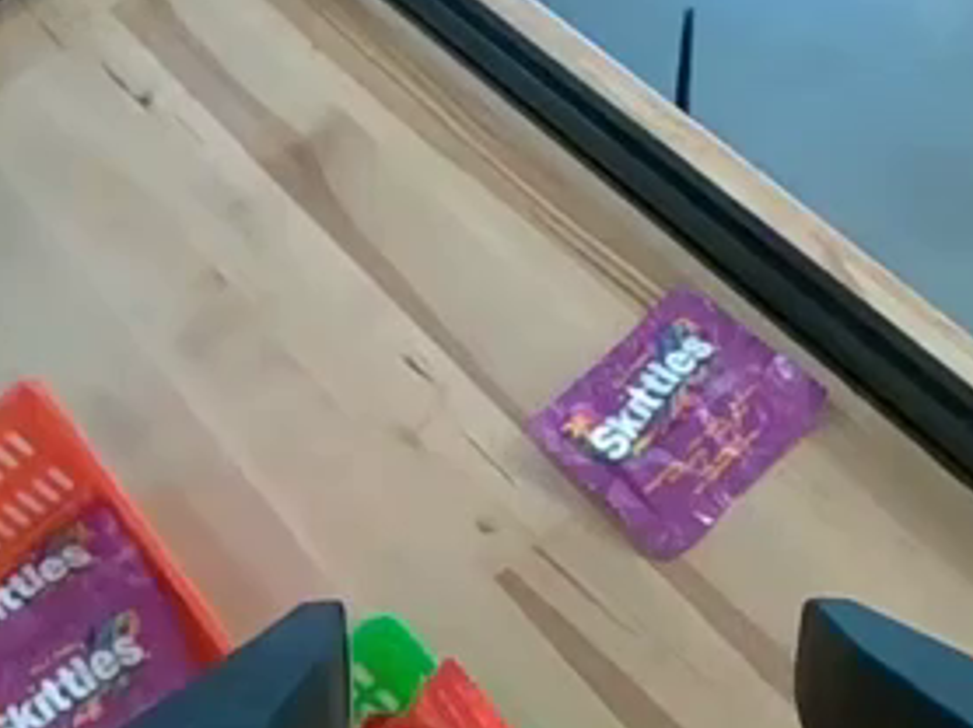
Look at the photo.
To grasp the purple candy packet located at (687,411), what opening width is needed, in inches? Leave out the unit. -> 3.2
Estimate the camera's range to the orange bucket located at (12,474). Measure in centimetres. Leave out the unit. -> 41.2
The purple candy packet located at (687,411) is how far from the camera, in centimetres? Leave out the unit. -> 40.6
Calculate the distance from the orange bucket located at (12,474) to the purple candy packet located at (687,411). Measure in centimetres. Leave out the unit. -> 24.5
